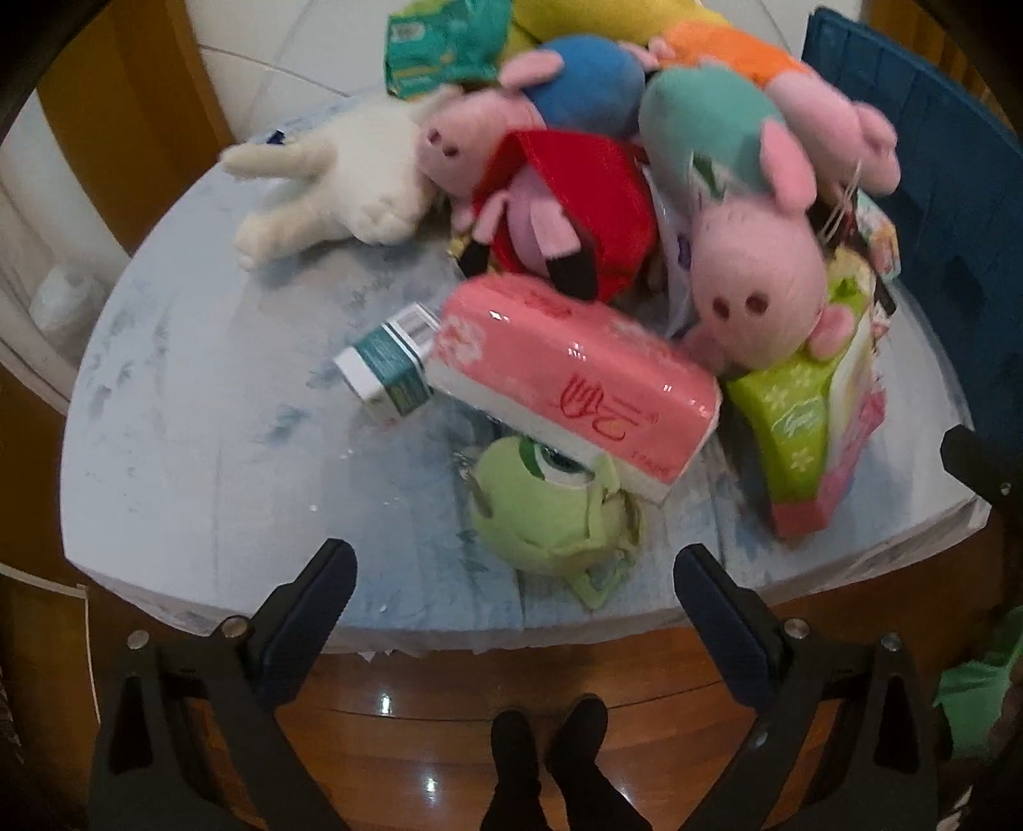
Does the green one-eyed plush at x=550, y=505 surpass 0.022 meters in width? Yes.
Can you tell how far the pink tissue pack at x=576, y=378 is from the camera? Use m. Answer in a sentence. In this image, the depth of the pink tissue pack at x=576, y=378 is roughly 0.140 meters.
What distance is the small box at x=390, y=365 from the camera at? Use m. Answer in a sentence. The range from the camera to the small box at x=390, y=365 is 0.189 meters.
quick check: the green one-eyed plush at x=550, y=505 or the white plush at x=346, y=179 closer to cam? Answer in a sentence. Looking at the green one-eyed plush at x=550, y=505 and the white plush at x=346, y=179, the camera sits closer to the green one-eyed plush.
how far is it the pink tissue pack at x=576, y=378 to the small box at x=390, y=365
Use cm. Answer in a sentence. The 3D distance between the pink tissue pack at x=576, y=378 and the small box at x=390, y=365 comes to 9.8 centimeters.
